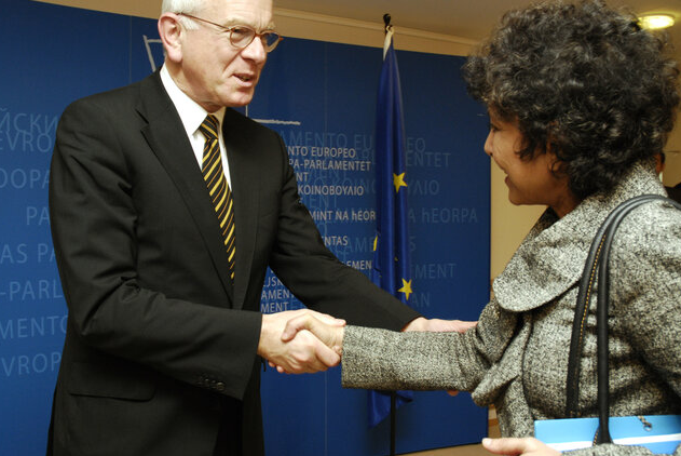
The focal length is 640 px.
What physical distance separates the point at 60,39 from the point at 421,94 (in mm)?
2228

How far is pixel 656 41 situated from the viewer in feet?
3.39

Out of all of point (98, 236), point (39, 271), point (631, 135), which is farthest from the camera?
point (39, 271)

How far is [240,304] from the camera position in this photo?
4.92 feet

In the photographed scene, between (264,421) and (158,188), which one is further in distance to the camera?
(264,421)

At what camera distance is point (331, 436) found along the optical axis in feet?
13.0

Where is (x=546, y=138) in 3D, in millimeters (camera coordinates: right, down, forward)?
(345, -149, 1065)

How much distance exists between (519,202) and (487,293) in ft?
11.3

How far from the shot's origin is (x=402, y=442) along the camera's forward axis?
4242mm

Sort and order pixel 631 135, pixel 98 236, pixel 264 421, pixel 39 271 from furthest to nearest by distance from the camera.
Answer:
pixel 264 421, pixel 39 271, pixel 98 236, pixel 631 135

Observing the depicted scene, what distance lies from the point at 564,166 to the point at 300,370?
80 centimetres

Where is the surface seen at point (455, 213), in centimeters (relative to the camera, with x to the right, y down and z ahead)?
(80, -10, 439)

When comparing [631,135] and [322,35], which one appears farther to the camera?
[322,35]

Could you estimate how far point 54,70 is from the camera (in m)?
3.21

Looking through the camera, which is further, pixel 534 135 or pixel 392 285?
pixel 392 285

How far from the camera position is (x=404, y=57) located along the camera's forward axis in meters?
4.19

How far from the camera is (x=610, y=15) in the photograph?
1033mm

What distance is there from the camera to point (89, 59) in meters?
3.29

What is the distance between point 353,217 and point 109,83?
162 centimetres

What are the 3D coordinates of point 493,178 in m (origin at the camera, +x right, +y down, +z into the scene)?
(1.15, -0.37, 4.78)

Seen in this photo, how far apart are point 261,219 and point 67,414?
24.9 inches

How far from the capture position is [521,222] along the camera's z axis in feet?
16.2

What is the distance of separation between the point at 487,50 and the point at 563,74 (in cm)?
18
